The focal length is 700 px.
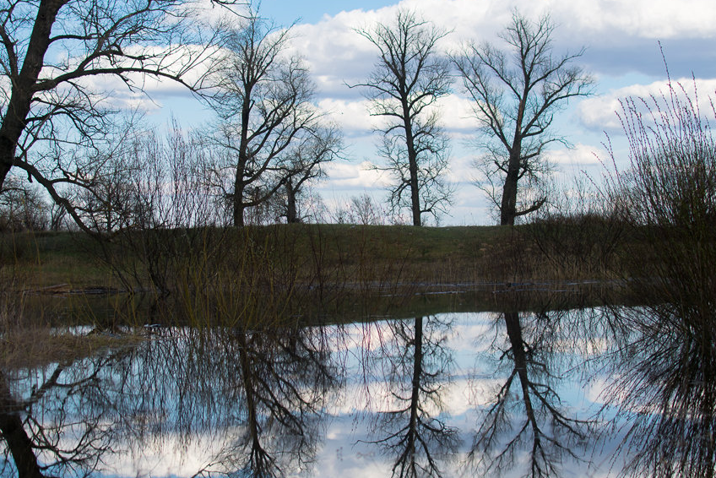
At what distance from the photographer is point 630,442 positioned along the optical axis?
15.0 ft

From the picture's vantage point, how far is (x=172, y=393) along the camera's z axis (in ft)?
21.0

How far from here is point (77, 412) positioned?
5677 millimetres

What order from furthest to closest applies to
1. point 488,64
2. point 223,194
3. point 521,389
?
1. point 488,64
2. point 223,194
3. point 521,389

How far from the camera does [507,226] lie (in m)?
28.0

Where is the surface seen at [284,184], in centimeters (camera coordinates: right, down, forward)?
(-353, -260, 3342)

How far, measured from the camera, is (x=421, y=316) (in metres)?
12.1

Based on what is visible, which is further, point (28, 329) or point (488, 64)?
point (488, 64)

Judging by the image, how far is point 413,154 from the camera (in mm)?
35828

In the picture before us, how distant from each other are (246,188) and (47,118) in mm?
14210

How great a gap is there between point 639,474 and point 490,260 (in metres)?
17.7

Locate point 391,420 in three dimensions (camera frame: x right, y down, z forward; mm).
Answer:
(248, 1360, 5306)

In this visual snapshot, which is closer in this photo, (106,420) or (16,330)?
(106,420)

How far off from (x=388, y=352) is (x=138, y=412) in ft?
11.6

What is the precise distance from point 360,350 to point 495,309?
16.4 feet

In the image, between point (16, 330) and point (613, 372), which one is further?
point (16, 330)

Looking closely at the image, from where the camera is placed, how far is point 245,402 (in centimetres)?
595

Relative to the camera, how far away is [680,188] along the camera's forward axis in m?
7.32

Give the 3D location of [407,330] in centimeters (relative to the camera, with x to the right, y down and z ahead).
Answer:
(72, 133, 1029)

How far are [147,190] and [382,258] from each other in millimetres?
12183

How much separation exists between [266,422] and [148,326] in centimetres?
601

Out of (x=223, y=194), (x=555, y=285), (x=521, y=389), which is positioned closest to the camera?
(x=521, y=389)

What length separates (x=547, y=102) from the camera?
33.8 metres
